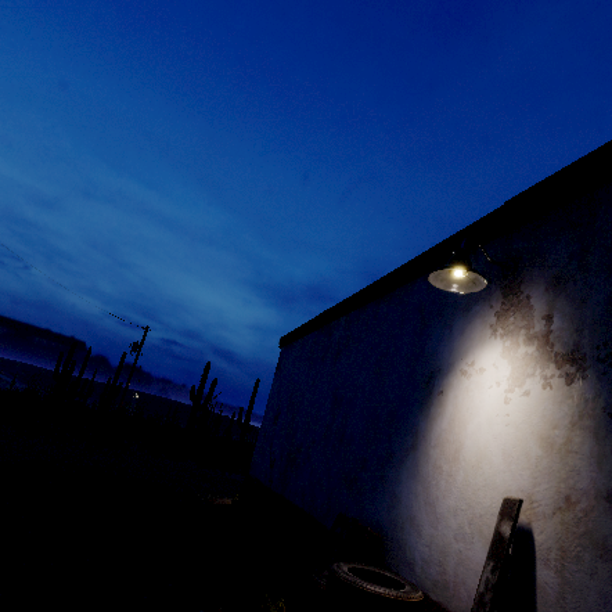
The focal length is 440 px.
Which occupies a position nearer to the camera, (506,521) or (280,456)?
(506,521)

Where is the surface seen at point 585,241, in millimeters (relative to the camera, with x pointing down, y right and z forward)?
(-456, 2007, 3219)

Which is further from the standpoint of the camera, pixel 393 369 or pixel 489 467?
pixel 393 369

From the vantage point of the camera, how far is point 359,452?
5426mm

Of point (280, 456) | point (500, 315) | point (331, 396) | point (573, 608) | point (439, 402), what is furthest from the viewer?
point (280, 456)

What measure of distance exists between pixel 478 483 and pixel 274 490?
5497mm

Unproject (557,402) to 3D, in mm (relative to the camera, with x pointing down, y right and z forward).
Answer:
(654, 1696, 2963)

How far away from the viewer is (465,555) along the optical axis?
3.25 metres

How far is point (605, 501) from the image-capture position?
7.99 feet

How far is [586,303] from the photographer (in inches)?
119

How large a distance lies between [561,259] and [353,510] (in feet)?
11.5

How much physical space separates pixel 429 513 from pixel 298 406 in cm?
477

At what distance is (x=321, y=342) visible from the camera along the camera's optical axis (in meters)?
8.30

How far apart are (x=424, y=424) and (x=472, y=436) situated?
2.43ft

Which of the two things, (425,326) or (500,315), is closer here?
(500,315)

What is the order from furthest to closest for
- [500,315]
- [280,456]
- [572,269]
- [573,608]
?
[280,456]
[500,315]
[572,269]
[573,608]

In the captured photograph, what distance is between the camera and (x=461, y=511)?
11.3 ft

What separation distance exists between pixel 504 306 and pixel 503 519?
1.72 metres

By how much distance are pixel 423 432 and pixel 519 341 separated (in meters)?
1.37

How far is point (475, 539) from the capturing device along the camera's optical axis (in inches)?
127

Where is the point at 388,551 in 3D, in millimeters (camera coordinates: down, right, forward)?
(2382, 799, 4169)

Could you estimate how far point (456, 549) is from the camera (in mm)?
3362

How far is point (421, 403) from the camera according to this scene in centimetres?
449
